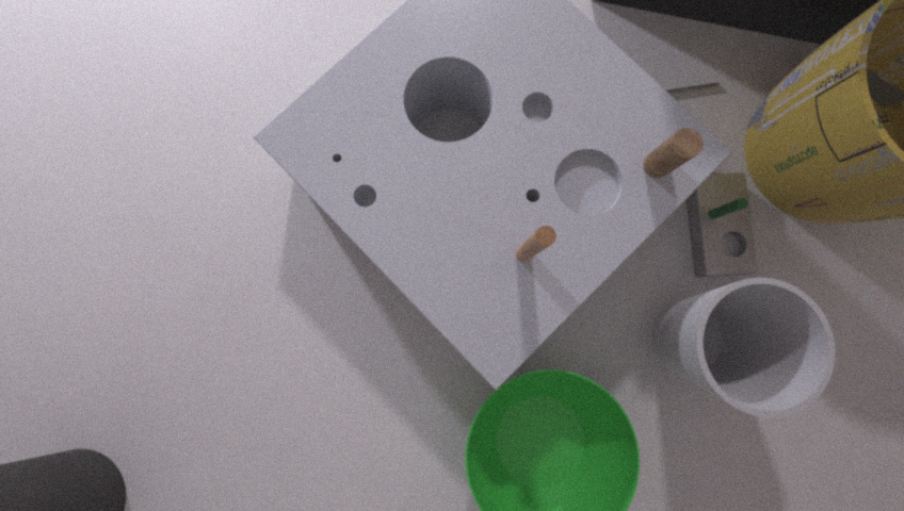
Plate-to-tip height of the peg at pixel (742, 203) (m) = 0.031
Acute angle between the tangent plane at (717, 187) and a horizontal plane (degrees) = 0
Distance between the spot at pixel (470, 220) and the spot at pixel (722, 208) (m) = 0.155
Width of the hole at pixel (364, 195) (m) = 0.012
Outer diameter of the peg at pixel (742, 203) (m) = 0.006
